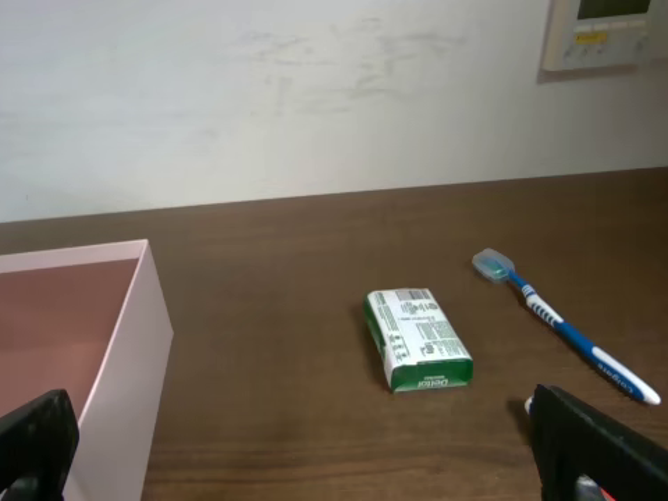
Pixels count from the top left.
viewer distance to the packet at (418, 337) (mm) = 328
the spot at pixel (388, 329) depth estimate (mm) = 336
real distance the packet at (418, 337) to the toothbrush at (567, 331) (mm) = 120
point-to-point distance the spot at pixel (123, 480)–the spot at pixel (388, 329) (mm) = 196
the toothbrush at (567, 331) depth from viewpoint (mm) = 358
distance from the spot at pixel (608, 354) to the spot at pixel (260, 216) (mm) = 390
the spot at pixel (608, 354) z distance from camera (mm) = 352
